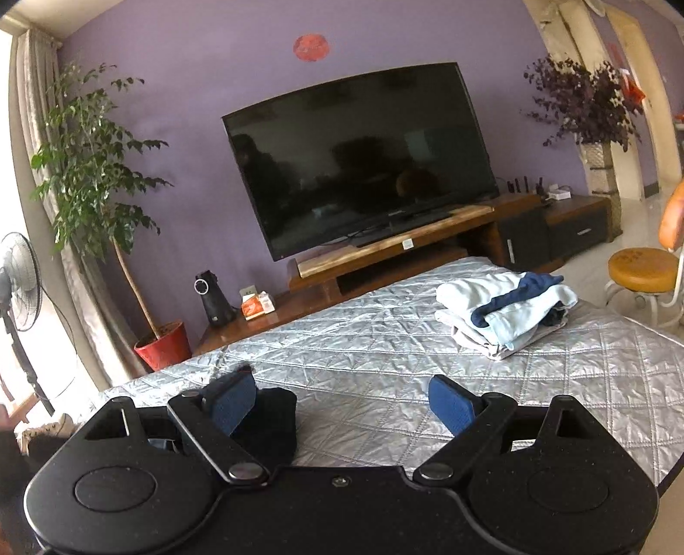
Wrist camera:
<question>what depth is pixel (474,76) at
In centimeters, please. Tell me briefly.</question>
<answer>About 144.9 cm from the camera.</answer>
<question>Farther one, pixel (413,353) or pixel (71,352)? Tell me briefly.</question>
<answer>Pixel (71,352), by depth.</answer>
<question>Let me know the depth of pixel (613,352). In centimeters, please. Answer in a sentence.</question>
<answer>I'd say 28.0 cm.</answer>
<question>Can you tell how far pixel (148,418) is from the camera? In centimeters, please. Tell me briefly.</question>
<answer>Depth: 7.6 cm.</answer>
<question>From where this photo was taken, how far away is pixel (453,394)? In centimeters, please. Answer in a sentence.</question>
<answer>Pixel (453,394) sits about 10.5 cm away.</answer>
